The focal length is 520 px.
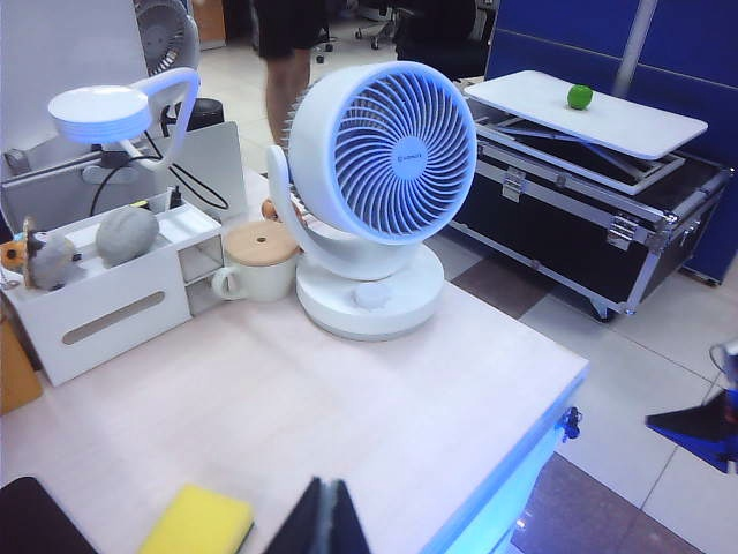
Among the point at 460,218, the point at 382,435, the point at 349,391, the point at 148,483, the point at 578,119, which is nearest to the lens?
the point at 148,483

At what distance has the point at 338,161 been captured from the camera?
1.762 feet

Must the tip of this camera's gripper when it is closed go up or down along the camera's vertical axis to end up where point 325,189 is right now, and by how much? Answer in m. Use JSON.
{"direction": "up", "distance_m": 0.130}

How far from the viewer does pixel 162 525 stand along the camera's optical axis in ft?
1.461

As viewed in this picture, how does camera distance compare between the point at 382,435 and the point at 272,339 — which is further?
the point at 272,339

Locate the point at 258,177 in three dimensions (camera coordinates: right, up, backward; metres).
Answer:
(-0.234, 0.197, -1.019)

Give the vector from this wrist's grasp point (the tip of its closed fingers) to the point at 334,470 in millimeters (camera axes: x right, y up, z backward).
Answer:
(-35, -157, -438)

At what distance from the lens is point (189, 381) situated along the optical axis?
24.16 inches

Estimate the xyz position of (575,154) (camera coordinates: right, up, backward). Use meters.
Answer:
(0.677, 0.427, -1.805)

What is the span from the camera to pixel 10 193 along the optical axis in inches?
24.90

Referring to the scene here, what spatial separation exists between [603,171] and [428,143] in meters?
1.349

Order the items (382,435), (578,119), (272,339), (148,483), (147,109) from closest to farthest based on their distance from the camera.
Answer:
(147,109)
(148,483)
(382,435)
(272,339)
(578,119)

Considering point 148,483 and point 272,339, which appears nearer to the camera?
point 148,483

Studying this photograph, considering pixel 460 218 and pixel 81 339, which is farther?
pixel 460 218

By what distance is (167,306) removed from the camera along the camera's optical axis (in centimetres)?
65.9

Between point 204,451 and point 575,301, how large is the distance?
1676mm

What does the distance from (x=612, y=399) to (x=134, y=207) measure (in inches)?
57.47

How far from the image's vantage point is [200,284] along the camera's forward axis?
68.4 centimetres

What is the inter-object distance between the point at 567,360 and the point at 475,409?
158mm

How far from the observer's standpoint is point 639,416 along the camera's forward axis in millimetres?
1539

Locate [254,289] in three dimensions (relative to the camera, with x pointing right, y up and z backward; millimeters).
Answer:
(-169, -15, -708)

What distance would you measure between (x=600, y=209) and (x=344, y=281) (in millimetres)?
1254

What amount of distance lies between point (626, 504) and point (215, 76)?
3.687 meters

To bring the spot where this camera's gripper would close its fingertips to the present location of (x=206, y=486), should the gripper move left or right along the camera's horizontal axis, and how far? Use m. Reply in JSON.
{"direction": "left", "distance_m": 0.158}

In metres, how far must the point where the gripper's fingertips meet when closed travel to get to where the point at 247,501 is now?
0.458

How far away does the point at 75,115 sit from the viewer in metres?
0.347

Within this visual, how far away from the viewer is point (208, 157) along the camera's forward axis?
0.800m
